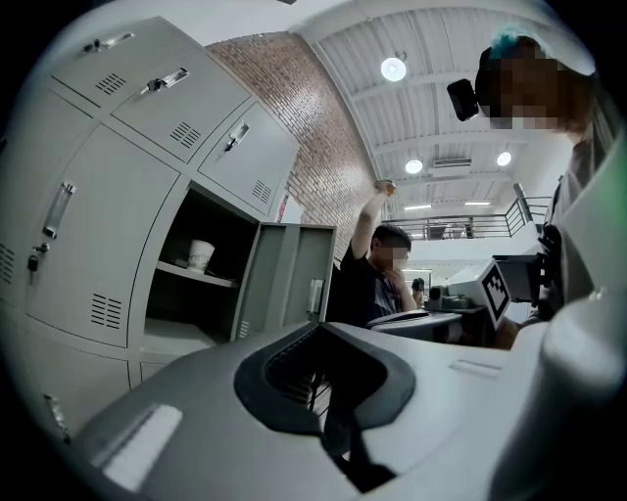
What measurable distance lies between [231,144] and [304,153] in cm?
126.8

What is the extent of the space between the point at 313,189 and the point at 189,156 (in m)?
1.350

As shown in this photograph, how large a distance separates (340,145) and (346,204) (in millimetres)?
1047

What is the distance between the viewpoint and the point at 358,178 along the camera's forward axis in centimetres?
283.6

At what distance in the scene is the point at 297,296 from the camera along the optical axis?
1.277 feet

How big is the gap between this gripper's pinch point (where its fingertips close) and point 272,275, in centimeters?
33.4

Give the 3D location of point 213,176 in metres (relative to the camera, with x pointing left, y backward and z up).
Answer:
(0.282, -0.340, 0.201)

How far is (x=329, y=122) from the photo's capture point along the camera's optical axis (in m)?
1.904

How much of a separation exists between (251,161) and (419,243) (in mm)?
4706

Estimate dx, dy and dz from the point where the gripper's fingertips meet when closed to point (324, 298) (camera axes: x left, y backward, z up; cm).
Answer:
(-1.8, -25.5, -7.6)

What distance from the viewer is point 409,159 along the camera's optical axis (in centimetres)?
372.4

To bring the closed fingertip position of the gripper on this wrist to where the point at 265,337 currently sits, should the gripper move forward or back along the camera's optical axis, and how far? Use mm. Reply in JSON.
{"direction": "back", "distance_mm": 25}

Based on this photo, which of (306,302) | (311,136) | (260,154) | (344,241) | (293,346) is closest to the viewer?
(293,346)

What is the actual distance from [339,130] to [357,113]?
1.549 m

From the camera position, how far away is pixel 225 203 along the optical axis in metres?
0.385

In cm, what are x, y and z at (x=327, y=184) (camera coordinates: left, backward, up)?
(-16.4, -178.0, 81.6)

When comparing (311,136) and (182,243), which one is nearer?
(182,243)

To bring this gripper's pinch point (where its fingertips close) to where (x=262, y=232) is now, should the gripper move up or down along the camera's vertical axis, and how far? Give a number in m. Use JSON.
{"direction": "up", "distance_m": 0.108}

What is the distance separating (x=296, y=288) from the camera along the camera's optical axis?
0.398m

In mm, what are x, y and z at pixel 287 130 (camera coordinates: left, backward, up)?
(128, -581, 558)

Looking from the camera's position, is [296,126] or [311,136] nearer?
[296,126]

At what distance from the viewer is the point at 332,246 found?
1.334 feet

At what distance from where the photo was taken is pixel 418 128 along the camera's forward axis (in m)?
2.820

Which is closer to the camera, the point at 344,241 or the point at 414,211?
the point at 344,241

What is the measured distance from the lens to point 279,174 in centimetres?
55.2

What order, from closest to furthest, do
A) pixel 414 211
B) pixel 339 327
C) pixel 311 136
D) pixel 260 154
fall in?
pixel 339 327 < pixel 260 154 < pixel 311 136 < pixel 414 211

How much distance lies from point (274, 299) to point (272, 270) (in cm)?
8.7
